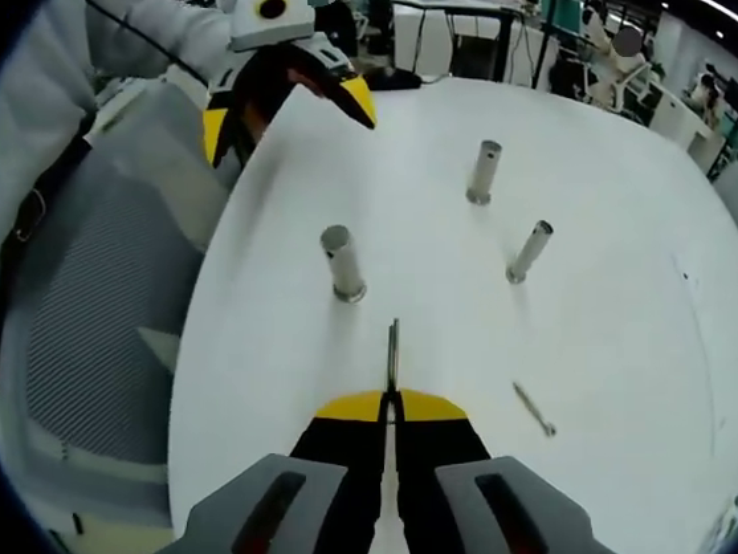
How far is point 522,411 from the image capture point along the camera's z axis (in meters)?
0.161

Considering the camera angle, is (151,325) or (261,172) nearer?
(151,325)

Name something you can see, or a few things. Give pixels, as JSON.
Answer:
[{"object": "cotter pin", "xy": [392, 357]}]

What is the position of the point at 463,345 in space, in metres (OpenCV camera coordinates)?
(0.068, 0.050, 0.191)

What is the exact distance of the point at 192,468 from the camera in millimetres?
148

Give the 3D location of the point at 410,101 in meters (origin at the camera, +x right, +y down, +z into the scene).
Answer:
(0.063, -0.281, 0.384)

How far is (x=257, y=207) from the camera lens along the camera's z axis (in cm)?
27.7

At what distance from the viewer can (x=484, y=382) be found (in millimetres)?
175

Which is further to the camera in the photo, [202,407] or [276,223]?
[276,223]

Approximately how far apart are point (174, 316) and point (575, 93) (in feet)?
8.337

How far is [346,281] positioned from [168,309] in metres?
0.199

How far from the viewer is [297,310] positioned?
0.215 m

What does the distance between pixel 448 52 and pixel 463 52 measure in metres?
0.476

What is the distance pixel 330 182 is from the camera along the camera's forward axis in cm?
28.8

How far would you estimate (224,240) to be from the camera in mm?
258

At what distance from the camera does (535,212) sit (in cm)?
25.0

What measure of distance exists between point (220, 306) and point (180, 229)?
11.9 centimetres

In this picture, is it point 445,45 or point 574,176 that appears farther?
point 445,45
